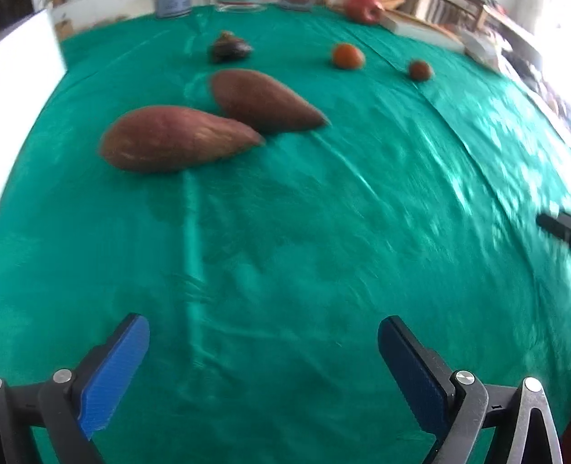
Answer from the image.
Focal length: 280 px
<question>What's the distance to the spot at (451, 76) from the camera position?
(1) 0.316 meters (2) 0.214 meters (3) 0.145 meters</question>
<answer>(1)</answer>
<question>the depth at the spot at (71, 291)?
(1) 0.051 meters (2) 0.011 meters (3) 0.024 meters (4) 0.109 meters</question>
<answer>(4)</answer>
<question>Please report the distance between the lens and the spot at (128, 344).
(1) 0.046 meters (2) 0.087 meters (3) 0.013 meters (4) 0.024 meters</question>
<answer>(2)</answer>
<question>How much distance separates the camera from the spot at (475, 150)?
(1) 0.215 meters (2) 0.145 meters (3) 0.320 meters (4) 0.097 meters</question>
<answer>(1)</answer>
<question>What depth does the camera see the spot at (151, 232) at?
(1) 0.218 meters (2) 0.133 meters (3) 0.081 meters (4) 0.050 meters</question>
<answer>(2)</answer>
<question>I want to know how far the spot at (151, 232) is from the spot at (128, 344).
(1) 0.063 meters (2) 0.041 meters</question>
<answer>(1)</answer>
